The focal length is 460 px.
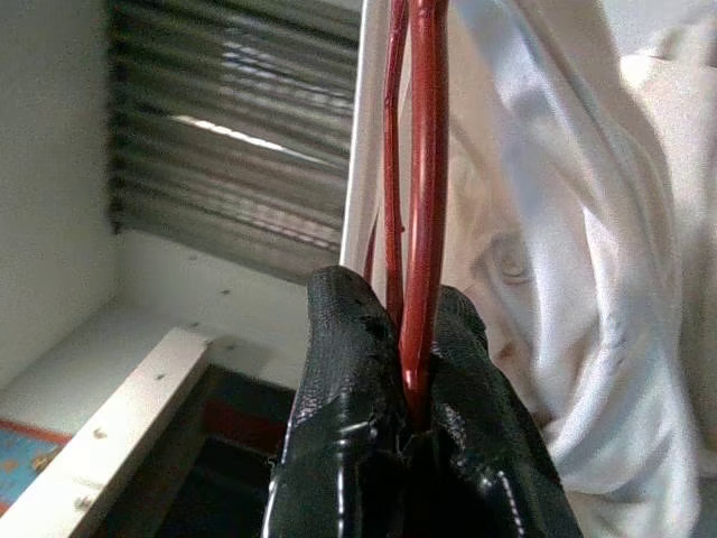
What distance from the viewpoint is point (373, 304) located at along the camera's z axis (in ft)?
0.26

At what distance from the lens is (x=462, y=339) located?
70 mm

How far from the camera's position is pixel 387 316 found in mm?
75

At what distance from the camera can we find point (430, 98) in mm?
58

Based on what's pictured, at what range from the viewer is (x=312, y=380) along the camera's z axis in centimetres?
6.3

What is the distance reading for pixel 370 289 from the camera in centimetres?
8.8

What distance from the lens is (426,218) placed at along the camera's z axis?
0.06m

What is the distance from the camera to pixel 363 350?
0.06 meters

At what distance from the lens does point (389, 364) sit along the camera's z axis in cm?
6.2

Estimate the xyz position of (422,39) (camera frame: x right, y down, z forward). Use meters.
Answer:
(0.009, -0.030, 0.060)
